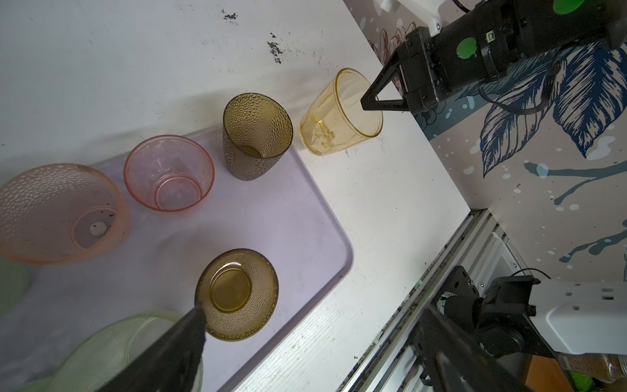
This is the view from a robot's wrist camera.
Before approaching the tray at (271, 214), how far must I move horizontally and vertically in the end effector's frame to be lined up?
0.056 m left / 0.084 m down
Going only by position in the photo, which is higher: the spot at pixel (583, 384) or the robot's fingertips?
the robot's fingertips
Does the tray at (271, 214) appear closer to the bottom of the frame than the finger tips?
no
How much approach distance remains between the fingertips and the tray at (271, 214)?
0.211 m
